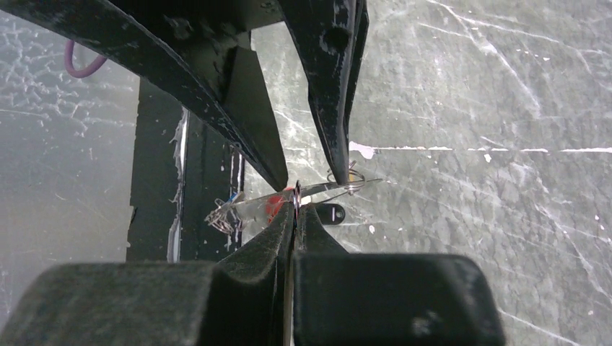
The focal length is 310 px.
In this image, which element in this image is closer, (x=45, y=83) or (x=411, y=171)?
(x=411, y=171)

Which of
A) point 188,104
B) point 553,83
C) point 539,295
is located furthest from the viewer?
point 553,83

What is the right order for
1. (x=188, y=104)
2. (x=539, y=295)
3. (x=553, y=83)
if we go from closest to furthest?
(x=188, y=104) < (x=539, y=295) < (x=553, y=83)

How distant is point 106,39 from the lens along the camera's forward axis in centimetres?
8.1

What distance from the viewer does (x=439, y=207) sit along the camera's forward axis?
32.0 cm

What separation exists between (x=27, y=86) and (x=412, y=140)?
0.43m

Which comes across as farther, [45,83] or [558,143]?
[45,83]

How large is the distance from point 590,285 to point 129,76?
0.53 m

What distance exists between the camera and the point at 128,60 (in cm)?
9.0

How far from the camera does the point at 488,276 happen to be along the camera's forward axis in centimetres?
31.0

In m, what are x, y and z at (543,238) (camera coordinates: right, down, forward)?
(0.234, 0.067, 0.313)

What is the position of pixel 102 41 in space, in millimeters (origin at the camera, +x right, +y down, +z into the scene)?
(-55, -34, 82)

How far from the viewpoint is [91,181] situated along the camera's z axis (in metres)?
0.33

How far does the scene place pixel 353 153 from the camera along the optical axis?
330mm

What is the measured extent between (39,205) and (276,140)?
0.33 metres

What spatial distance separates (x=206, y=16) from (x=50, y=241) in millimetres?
346

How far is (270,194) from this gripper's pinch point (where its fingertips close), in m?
0.17

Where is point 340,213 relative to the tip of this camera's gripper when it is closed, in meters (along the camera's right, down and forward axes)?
(0.035, 0.024, 0.172)

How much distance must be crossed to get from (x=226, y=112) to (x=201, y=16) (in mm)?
33

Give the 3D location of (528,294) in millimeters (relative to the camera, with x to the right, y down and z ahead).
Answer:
(215, 122, 307)

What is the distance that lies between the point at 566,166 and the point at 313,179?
10.35 inches

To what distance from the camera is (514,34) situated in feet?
1.11

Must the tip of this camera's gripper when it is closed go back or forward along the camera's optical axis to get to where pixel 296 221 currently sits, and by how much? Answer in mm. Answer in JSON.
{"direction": "back", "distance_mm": 28}

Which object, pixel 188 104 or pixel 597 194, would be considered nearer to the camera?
pixel 188 104

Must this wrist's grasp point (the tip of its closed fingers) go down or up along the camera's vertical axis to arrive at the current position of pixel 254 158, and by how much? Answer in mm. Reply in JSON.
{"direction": "up", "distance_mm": 24}

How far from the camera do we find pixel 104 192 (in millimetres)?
330

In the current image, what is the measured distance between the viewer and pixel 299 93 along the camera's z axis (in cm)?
34.0
